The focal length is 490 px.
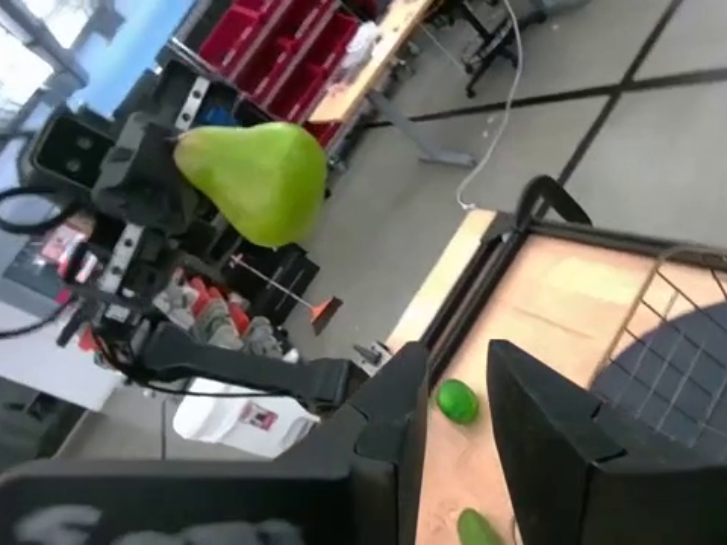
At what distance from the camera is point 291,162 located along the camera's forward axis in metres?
0.279

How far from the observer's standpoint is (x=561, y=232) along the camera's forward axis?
65.8 centimetres

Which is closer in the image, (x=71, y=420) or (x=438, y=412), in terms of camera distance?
(x=438, y=412)

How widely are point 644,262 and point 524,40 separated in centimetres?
295.2

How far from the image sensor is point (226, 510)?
0.036 meters

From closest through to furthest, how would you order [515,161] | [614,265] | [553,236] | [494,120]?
[614,265], [553,236], [515,161], [494,120]

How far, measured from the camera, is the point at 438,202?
9.161 feet

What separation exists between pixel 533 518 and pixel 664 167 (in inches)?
75.63

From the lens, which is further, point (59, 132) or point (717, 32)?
point (717, 32)

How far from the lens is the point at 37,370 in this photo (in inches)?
205.00

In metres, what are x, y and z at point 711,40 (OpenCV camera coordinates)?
(1.347, -0.902, 1.771)

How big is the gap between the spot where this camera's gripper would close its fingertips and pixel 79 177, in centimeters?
34.6

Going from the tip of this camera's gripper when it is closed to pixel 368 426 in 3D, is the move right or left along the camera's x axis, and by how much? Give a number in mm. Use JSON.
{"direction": "left", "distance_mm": 20}

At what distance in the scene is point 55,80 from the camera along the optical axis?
4.184 metres

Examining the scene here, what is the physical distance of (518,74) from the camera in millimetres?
2833

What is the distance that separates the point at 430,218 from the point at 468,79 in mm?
1173

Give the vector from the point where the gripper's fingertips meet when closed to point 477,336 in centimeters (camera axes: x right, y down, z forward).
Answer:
(14.7, 7.5, 59.5)

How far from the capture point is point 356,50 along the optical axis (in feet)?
8.624

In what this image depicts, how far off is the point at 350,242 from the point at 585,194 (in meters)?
1.878

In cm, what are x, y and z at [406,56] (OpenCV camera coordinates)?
(40.9, -199.8, 451.7)

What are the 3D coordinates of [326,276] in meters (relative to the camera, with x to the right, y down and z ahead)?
(-0.253, 0.028, 3.525)

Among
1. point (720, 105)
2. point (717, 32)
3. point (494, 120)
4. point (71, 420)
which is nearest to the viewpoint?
point (720, 105)

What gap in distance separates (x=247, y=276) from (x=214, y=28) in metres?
1.990

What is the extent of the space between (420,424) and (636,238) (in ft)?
1.866

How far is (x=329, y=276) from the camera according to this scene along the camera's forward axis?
3.476 meters

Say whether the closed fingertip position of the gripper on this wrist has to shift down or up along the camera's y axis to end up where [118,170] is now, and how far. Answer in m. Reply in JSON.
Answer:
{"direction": "up", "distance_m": 0.084}

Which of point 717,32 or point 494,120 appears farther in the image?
point 494,120
